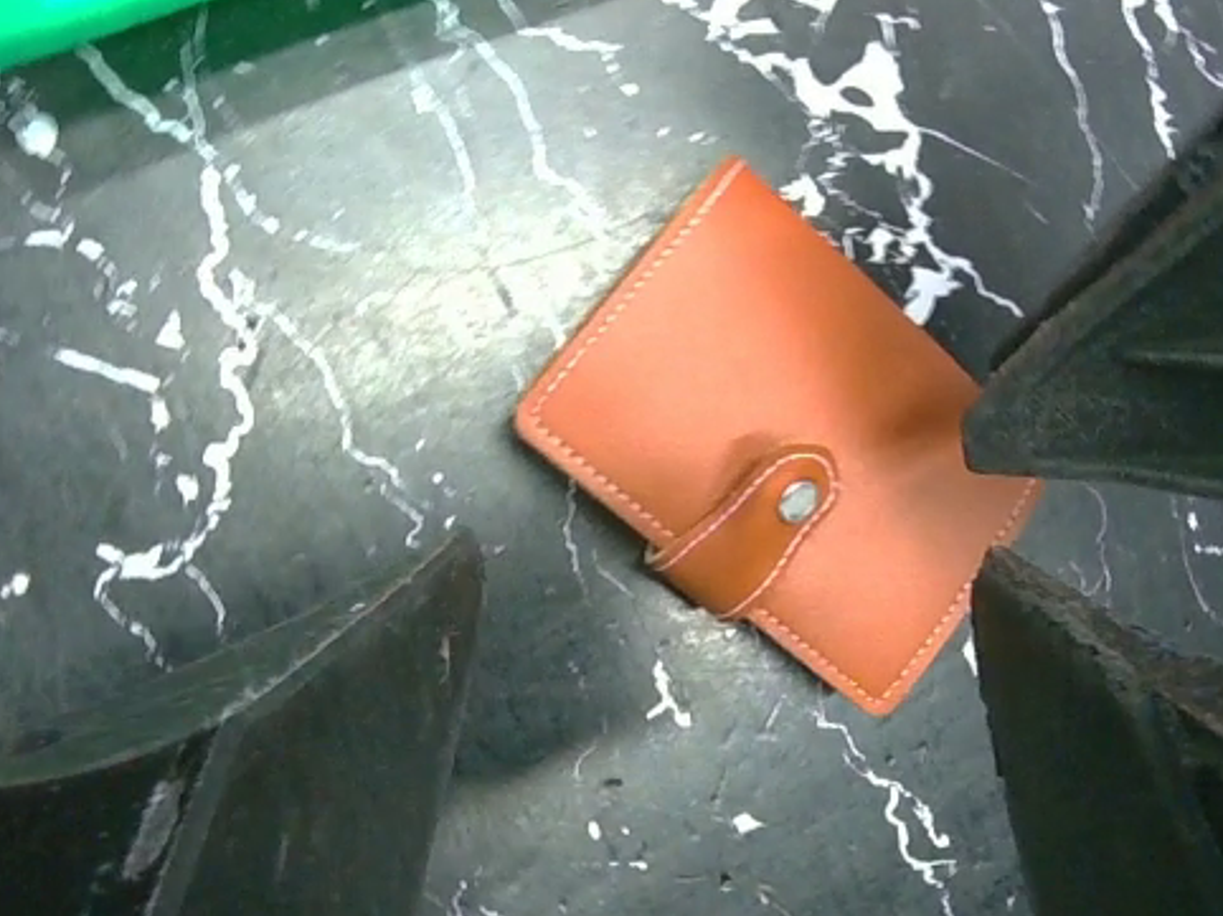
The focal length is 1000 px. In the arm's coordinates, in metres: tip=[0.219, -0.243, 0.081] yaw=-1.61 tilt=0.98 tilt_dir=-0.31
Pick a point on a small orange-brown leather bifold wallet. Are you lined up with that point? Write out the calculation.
Small orange-brown leather bifold wallet: pixel (747, 402)
Going straight down, the gripper lands at: (608, 551)
Offset right in the image: about 0.025 m
Offset up in the image: about 0.031 m
Image right, in the arm's axes = (cos(yaw), sin(yaw)) = (cos(-1.61), sin(-1.61)) = (-0.039, -0.999)
Image up, in the arm's axes = (-sin(yaw), cos(yaw)) = (0.999, -0.039)
Move = offset right * image right + offset up * image up = 0.025 * (-0.039, -0.999) + 0.031 * (0.999, -0.039) = (0.030, -0.026) m
Target = tip + move = (0.219, -0.243) + (0.030, -0.026) = (0.249, -0.269) m
Length of the move = sqrt(0.030^2 + (-0.026)^2) = 0.040 m
Lined up (within 0.02 m)? 0.040 >= 0.02, so no
